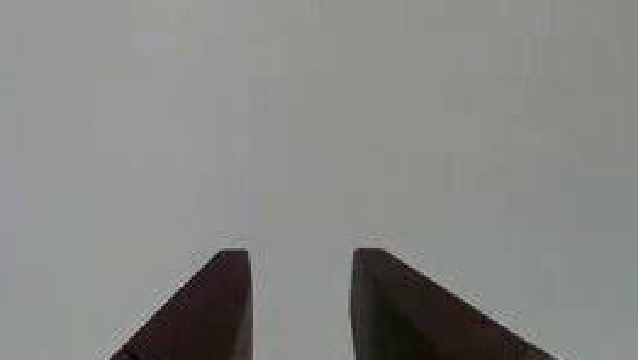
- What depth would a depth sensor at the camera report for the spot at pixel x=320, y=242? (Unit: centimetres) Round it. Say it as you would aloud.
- thirty centimetres
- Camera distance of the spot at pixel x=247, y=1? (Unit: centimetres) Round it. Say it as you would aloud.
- thirty-six centimetres
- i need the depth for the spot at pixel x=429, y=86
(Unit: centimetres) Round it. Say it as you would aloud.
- thirty-five centimetres
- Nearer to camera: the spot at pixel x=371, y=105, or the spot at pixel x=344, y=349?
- the spot at pixel x=344, y=349
